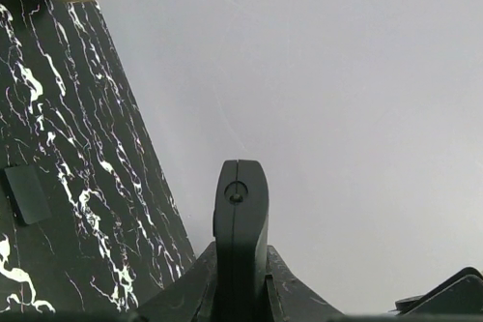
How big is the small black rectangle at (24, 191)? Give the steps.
True span ≈ 5.6 cm
Edges: (16, 166), (36, 222)
Span in pixels = √((36 − 16)² + (222 − 166)²) = 59 px
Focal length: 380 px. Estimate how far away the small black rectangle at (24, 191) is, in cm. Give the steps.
Depth = focal length × true span ÷ span in pixels = 380 × 5.6 ÷ 59 = 36.1 cm
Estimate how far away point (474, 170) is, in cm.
69.3
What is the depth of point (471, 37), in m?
0.63
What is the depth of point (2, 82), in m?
0.37
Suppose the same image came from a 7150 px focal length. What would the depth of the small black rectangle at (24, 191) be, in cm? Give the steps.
Depth = focal length × true span ÷ span in pixels = 7150 × 5.6 ÷ 59 = 678.6 cm
